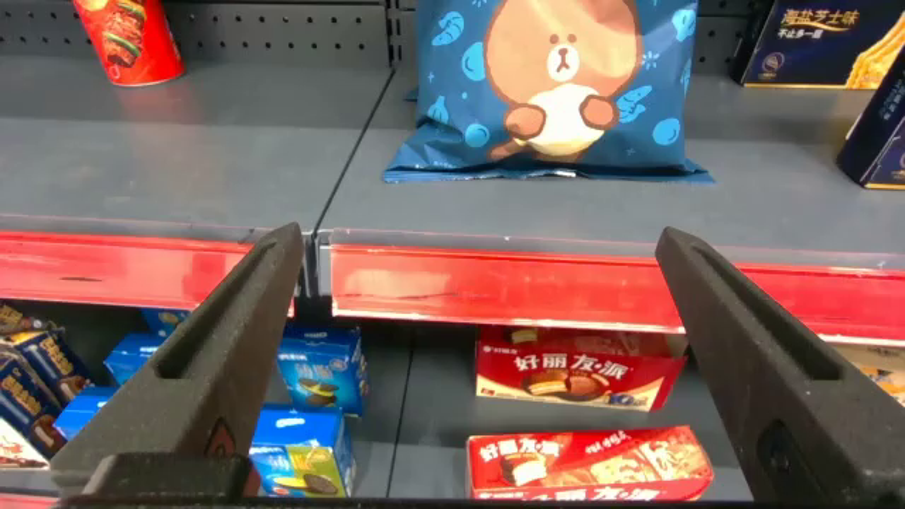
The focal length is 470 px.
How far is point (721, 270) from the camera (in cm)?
10.4
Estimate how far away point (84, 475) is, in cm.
6.0
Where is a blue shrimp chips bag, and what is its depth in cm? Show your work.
Location: (545, 85)
Edge pixels: (419, 91), (686, 91)
Apparent size = 686 − 419 = 267 px
True size ≈ 17.0 cm
Distance = focal length × true size ÷ apparent size = 470 × 17.0 ÷ 267 = 29.9 cm
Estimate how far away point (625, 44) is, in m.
0.28
